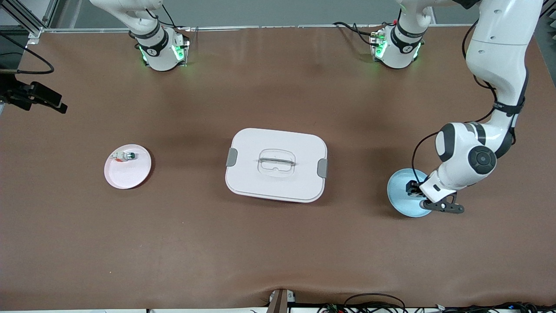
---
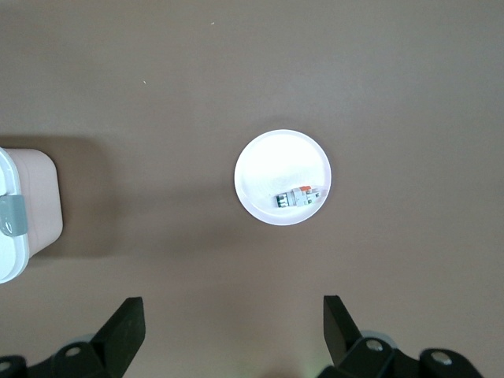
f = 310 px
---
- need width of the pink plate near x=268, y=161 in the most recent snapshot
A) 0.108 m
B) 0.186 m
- B
